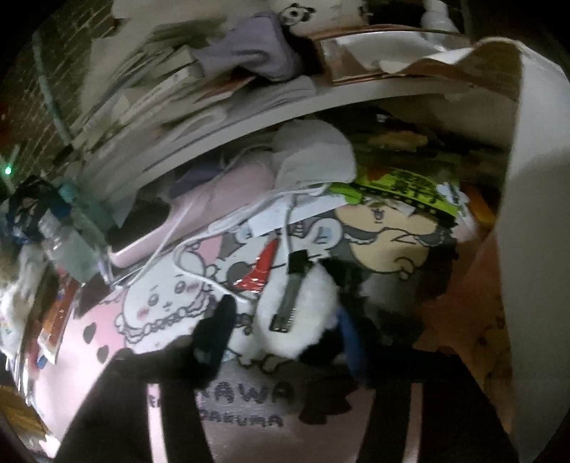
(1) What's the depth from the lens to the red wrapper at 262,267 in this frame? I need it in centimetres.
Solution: 15.8 cm
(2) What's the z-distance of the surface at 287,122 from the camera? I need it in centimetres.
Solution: 21.2 cm
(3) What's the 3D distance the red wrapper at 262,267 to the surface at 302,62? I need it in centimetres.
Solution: 22.3 cm
